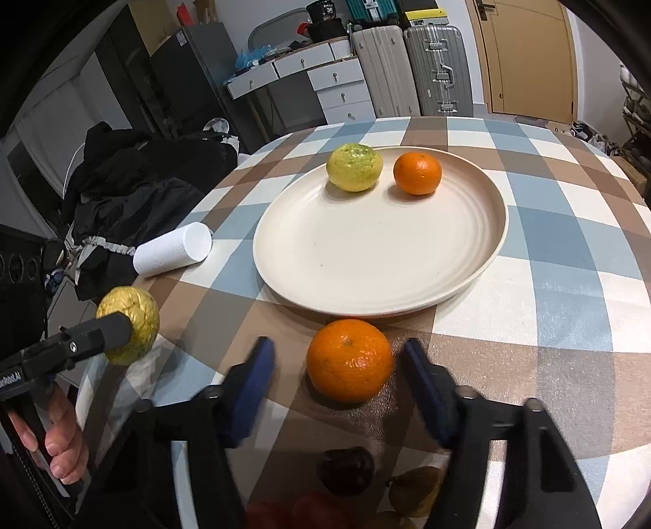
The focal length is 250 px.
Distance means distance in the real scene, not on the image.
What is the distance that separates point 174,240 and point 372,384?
266 millimetres

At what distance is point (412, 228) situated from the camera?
0.193 meters

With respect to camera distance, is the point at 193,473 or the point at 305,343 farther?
the point at 305,343

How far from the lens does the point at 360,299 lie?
16.3cm

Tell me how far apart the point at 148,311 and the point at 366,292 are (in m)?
0.142

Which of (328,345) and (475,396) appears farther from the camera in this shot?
(328,345)

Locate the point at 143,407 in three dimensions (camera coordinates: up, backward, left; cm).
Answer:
(-4.5, -6.0, 6.9)

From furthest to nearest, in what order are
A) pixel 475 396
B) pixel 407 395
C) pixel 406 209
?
pixel 406 209, pixel 407 395, pixel 475 396

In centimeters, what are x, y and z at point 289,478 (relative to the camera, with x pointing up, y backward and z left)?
(-11.0, -10.6, 2.7)

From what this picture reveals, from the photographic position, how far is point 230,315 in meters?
0.196

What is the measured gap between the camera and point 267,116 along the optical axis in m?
2.071

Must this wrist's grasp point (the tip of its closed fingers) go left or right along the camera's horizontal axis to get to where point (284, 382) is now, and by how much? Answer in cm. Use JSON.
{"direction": "left", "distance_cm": 3.4}

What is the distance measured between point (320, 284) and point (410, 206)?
10.7 cm

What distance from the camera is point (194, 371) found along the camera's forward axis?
0.558 ft

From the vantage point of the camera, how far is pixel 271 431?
0.127 m

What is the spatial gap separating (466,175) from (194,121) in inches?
101.40

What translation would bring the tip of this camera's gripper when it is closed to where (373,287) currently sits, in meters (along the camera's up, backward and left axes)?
(0.032, -0.040, -0.024)

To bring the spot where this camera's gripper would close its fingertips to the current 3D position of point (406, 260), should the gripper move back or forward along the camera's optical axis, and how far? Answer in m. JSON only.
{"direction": "forward", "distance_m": 0.047}

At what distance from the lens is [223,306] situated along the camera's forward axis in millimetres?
206

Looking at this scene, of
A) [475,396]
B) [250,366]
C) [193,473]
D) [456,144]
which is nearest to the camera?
[193,473]

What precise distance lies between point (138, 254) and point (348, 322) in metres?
0.324

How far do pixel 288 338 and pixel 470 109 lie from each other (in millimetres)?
1973

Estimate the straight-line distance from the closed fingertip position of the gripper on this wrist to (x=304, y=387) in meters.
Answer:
0.037

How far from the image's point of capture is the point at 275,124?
217.3 centimetres

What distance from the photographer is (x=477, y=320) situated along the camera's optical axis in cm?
13.3

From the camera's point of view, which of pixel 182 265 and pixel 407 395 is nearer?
pixel 407 395

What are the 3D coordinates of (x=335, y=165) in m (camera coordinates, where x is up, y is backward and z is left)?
(0.109, -0.218, 0.002)
